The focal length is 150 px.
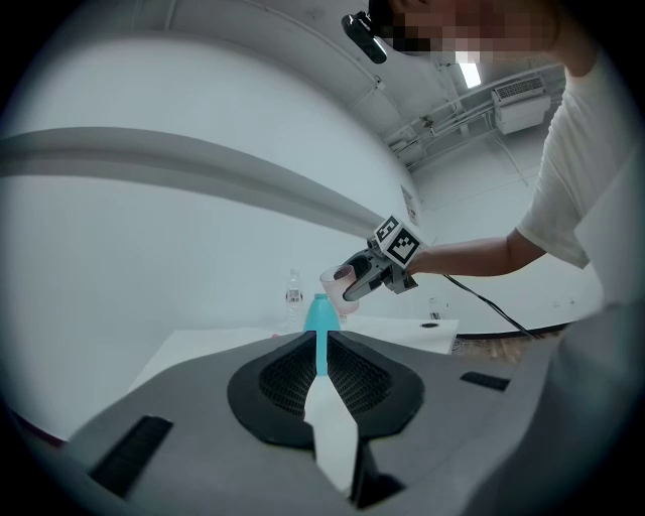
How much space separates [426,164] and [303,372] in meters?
3.555

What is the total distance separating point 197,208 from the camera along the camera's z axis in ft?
1.671

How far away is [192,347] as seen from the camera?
27.8 cm

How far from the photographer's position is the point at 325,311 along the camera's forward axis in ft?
0.851

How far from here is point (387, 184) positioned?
148.4 centimetres

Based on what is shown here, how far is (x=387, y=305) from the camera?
131.5cm

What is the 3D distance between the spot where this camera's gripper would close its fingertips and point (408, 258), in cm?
22.6

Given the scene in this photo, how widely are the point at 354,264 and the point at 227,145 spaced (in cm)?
68.1

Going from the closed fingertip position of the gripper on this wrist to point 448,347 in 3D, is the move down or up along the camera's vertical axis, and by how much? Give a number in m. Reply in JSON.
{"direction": "down", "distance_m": 0.144}

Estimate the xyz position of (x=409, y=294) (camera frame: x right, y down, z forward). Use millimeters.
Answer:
(1073, 471, 1689)

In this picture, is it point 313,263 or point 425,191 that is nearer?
point 313,263

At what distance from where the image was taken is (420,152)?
211.6cm

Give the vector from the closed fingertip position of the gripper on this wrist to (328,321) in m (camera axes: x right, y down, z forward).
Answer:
(0.002, 0.061, 0.141)

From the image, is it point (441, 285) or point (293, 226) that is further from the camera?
point (441, 285)

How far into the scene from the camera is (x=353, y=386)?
0.075 meters

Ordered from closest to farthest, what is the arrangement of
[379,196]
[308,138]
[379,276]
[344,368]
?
1. [344,368]
2. [379,276]
3. [308,138]
4. [379,196]

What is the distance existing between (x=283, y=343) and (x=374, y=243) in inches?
10.93

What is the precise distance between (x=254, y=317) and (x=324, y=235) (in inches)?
24.10

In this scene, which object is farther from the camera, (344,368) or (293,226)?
(293,226)

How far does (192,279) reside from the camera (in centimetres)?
46.6

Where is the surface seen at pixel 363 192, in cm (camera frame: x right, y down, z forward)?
(31.1, -48.8, 108.5)

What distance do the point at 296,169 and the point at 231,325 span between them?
30.52 inches

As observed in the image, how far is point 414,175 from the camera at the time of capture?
2.517 meters

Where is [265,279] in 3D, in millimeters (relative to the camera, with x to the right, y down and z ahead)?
(-258, 104, 658)

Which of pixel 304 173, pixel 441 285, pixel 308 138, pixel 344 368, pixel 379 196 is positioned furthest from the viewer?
pixel 441 285

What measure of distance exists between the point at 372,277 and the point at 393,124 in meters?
2.638

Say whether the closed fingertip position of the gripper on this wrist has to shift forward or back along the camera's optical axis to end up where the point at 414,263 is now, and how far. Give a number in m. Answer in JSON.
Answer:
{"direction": "forward", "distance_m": 0.196}
